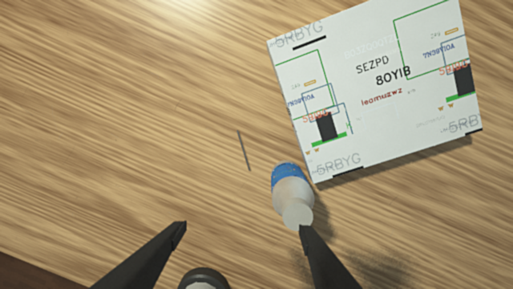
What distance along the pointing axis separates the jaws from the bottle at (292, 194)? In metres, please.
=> Approx. 0.097 metres
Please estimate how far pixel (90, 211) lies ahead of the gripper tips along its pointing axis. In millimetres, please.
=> Approx. 214 millimetres
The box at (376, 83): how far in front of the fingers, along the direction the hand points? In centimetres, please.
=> Approx. 16.8 centimetres
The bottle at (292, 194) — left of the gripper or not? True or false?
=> False
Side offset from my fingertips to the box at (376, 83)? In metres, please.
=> 0.156 metres to the right
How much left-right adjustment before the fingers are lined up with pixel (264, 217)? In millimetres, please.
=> 16 millimetres to the right
